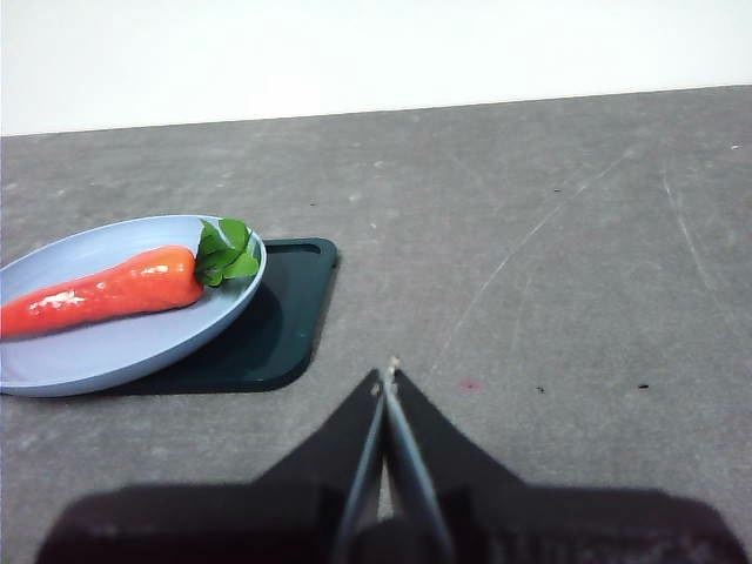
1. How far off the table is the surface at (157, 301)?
Its height is 25 mm.
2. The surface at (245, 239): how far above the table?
Its height is 48 mm.
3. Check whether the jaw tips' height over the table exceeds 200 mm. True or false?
False.
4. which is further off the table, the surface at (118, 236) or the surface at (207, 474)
The surface at (118, 236) is higher.
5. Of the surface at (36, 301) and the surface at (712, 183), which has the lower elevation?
The surface at (712, 183) is lower.
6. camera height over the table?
It's 215 mm up.
